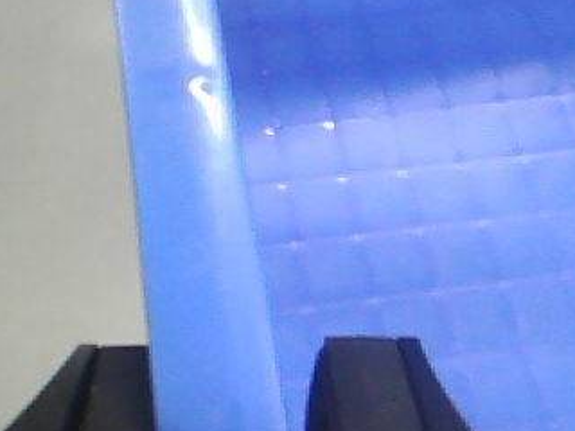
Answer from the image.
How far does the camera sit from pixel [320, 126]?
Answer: 32.2 cm
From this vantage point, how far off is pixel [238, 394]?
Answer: 10.1 cm
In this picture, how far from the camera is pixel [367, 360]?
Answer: 10.4 cm
